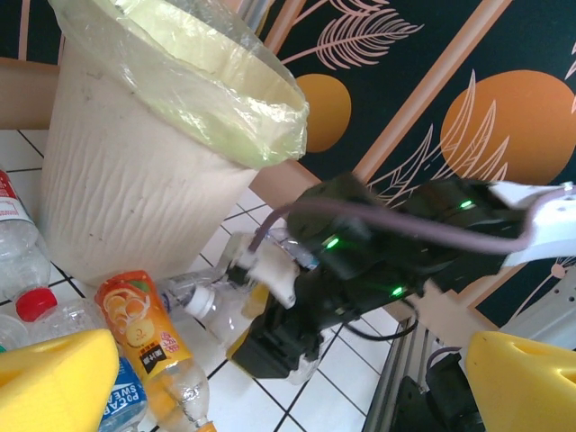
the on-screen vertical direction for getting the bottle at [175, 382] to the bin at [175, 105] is up
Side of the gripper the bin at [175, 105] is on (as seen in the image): left
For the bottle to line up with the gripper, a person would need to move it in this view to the right.
